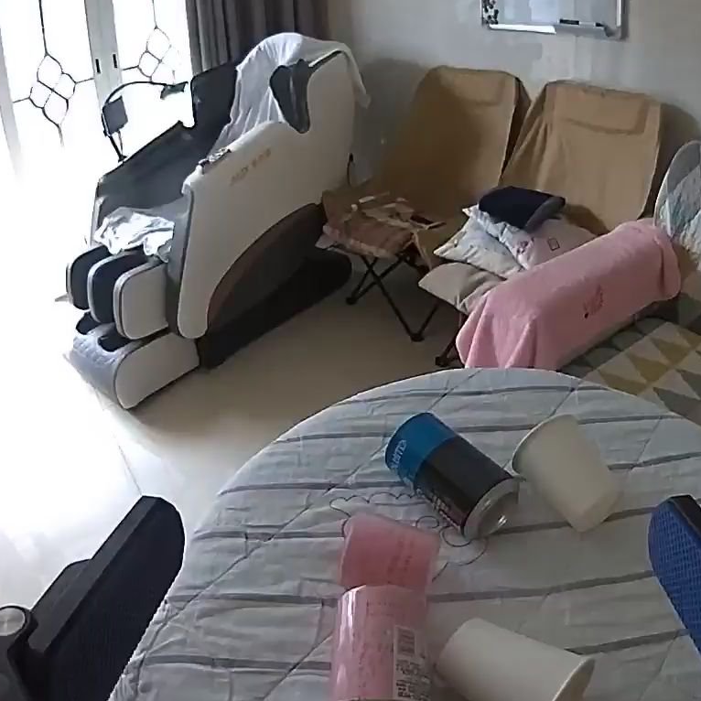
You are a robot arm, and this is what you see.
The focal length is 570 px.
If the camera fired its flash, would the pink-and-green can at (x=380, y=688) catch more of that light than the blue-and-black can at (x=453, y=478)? yes
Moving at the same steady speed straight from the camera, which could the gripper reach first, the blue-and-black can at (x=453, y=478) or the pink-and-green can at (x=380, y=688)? the pink-and-green can
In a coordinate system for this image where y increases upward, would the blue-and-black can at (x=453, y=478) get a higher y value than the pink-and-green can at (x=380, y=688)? yes
